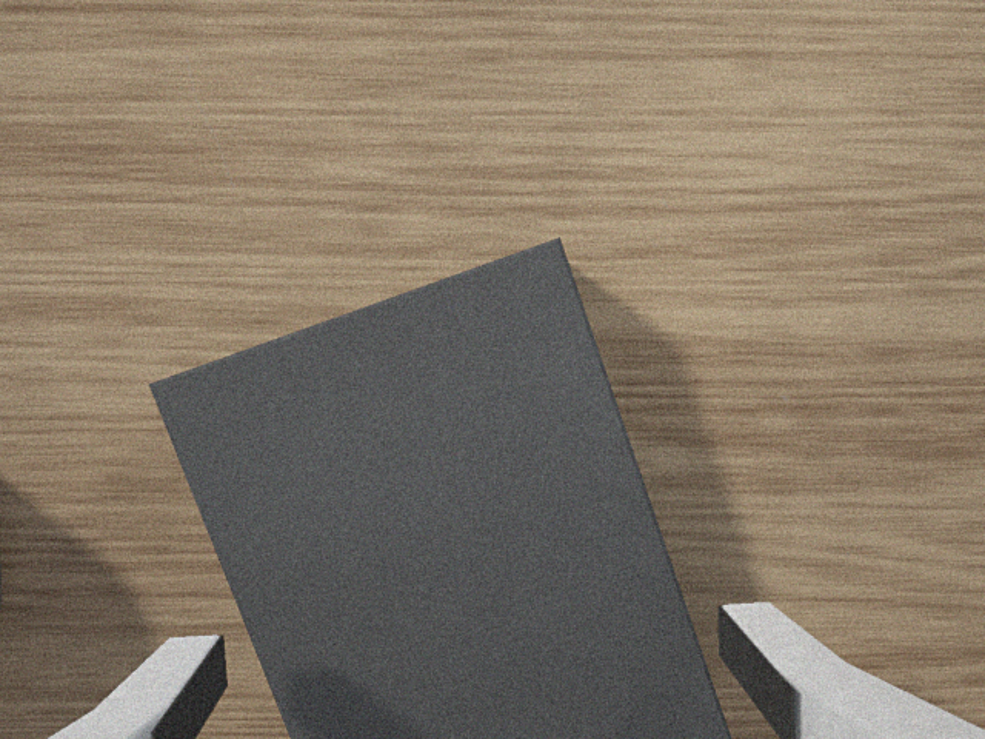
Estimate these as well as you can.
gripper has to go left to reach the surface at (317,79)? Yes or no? yes
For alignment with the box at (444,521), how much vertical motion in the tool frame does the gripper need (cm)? up 1.8 centimeters
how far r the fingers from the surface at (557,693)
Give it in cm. 2.7 centimeters
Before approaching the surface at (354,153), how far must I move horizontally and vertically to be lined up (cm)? left 2.5 centimeters / up 9.1 centimeters
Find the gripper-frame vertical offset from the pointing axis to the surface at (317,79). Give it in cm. up 10.6 centimeters
